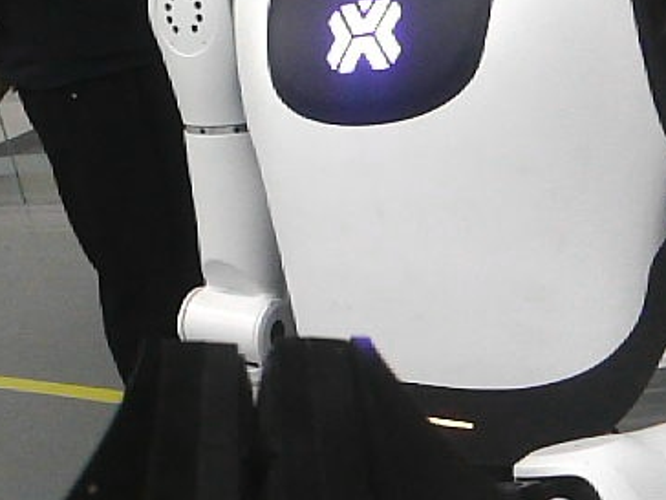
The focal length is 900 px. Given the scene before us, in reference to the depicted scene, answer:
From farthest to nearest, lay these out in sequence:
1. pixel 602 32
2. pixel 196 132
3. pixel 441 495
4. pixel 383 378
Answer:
pixel 196 132, pixel 602 32, pixel 383 378, pixel 441 495

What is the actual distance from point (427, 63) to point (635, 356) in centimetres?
24.1

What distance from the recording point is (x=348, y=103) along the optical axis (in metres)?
0.587

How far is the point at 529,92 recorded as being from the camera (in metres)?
0.547

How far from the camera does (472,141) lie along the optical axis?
0.562m

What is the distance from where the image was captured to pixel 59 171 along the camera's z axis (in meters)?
1.690

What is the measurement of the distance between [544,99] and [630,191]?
0.088m

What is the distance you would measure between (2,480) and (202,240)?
5.666 feet

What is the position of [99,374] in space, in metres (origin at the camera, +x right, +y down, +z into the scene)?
(-0.704, 0.376, 2.735)

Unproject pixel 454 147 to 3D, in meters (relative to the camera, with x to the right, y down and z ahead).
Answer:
(0.075, -0.064, 0.567)

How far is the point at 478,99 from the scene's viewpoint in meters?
0.552

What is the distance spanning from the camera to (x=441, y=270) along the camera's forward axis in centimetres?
60.0

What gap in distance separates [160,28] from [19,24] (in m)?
0.878

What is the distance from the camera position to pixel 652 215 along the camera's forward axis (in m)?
0.612

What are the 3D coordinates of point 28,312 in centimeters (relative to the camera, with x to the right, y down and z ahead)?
(-113.7, 23.5, 334.3)

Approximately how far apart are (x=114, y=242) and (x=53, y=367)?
4.133 ft

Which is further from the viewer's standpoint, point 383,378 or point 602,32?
point 602,32

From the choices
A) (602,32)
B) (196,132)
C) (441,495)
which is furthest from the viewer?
(196,132)

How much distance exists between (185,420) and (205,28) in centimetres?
67.1

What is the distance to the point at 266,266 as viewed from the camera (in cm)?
82.4

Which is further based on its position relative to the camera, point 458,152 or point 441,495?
point 458,152

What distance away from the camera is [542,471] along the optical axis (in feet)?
1.493

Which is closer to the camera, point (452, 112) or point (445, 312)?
point (452, 112)
